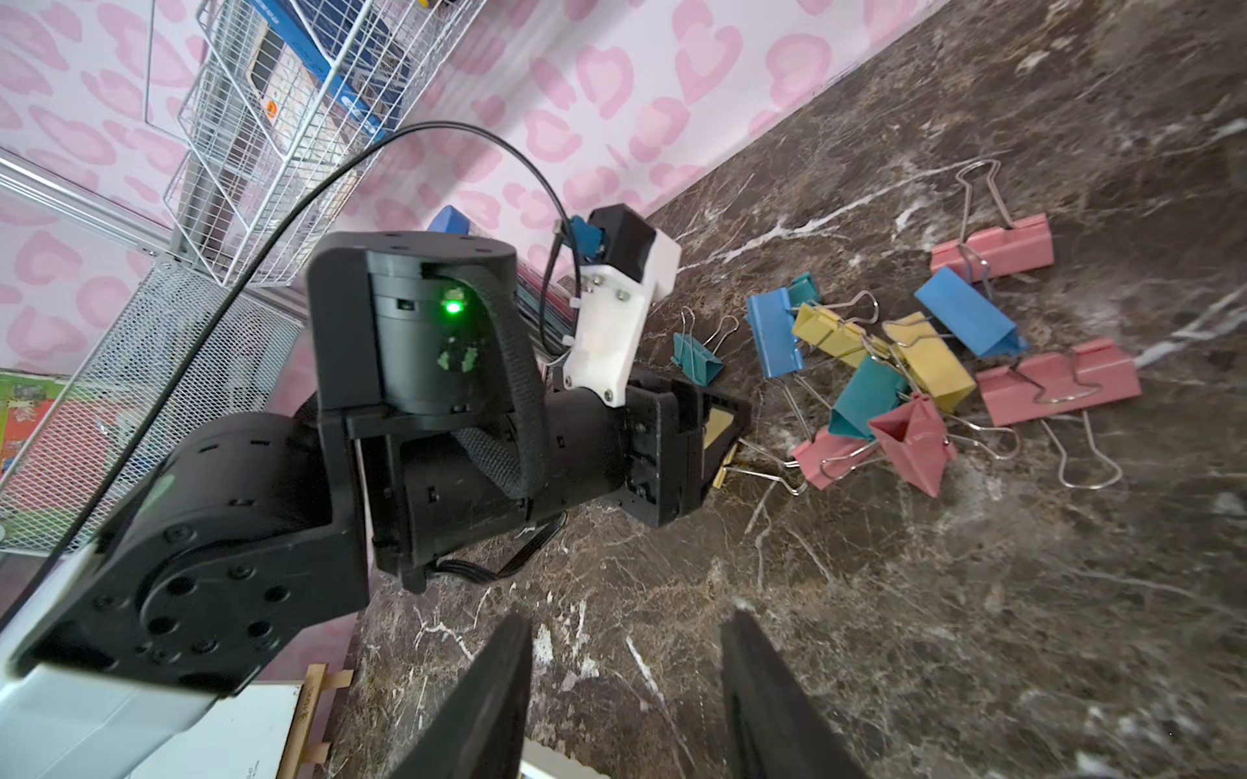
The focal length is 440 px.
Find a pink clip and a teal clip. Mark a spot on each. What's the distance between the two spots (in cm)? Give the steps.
Pink clip: pixel (1058, 382), depth: about 20.0 cm
Teal clip: pixel (868, 398), depth: about 24.7 cm
Difference across the image: about 6.2 cm
Depth difference = 24.7 - 20.0 = 4.7 cm
Straight-line distance = sqrt(difference across the image^2 + depth difference^2) = sqrt(6.2^2 + 4.7^2) = 7.8 cm
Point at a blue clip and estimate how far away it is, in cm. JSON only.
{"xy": [950, 298], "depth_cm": 23.7}
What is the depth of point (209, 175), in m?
0.523
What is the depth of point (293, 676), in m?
0.646
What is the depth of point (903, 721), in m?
0.206
